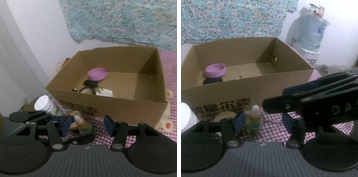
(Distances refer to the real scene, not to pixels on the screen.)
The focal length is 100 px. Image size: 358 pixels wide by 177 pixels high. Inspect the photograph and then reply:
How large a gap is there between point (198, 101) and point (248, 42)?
0.824 ft

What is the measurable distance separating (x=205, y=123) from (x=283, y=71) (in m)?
0.297

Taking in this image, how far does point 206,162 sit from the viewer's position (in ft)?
0.123

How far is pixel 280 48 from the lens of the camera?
0.330 meters

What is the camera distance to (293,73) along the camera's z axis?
0.199m

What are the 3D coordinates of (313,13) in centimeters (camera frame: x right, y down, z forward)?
(47.3, -77.6, 76.5)

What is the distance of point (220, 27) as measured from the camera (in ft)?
2.304

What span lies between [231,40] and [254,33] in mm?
687

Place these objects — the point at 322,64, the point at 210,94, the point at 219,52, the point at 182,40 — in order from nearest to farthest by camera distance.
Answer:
the point at 210,94
the point at 219,52
the point at 182,40
the point at 322,64

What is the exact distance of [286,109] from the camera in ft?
0.334

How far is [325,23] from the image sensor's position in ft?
2.451

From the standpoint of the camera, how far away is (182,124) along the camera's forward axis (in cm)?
8.9

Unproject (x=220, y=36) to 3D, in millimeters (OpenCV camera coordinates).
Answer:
(-437, -476, 762)

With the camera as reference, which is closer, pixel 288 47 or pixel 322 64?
pixel 288 47

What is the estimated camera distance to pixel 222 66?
0.316 meters

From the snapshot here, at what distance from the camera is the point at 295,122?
9.6cm

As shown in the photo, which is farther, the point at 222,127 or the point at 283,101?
the point at 283,101

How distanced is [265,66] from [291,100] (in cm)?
29.9

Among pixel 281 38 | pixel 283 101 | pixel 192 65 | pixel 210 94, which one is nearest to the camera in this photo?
pixel 283 101

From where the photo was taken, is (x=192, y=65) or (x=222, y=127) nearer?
(x=222, y=127)

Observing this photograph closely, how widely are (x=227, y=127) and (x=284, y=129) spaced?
0.166 m

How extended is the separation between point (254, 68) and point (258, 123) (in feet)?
0.802

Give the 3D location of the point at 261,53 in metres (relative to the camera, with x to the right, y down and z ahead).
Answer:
(-0.028, -0.130, 0.369)
